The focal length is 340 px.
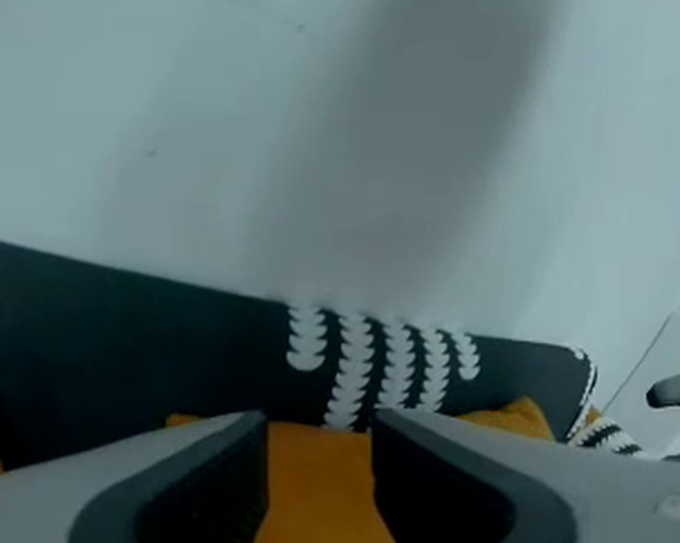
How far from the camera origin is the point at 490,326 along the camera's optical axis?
22.57 inches

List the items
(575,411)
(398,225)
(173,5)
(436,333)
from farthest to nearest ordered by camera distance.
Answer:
(575,411) → (436,333) → (398,225) → (173,5)

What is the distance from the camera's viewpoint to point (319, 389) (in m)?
0.397

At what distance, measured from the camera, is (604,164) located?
0.511 m

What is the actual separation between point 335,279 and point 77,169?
326 mm

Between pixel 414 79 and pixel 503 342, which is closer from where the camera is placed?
pixel 414 79

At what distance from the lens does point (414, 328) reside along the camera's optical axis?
1.646 ft

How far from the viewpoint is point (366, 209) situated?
41.2 centimetres

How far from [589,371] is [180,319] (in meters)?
0.897

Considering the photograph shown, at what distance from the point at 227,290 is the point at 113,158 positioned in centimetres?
19.7

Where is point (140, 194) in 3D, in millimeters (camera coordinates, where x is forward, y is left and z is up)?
(324, 213, 82)

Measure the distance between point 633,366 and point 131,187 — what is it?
4.679ft

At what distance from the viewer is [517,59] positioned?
0.382 meters

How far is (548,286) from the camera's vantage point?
1.922 feet

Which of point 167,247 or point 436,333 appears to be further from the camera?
point 436,333

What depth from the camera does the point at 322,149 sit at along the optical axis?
0.364m

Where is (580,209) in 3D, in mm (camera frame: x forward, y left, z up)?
(533, -433, 108)

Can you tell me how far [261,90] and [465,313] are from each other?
443 millimetres

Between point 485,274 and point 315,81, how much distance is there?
38.3 centimetres

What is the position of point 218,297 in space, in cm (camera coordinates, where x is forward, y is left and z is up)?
(37.9, 14.0, -3.1)

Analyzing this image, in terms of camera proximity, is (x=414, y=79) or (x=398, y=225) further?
(x=398, y=225)

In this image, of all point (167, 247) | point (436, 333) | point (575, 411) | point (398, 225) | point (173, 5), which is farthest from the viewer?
point (575, 411)

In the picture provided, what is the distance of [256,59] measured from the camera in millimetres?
305
